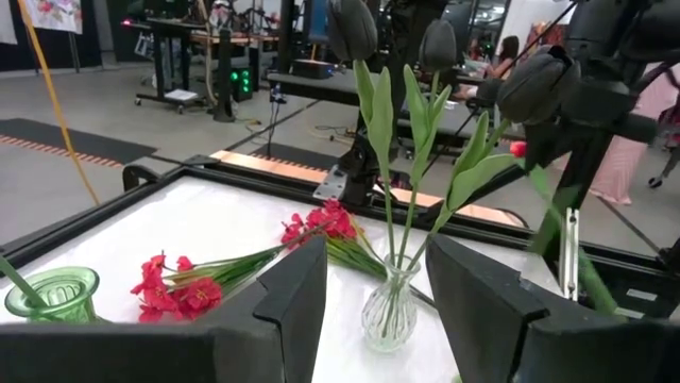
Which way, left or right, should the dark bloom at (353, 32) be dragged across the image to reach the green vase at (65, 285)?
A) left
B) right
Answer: A
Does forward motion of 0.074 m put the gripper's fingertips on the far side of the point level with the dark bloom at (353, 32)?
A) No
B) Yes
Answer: A
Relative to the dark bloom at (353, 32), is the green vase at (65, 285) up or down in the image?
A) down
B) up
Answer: A
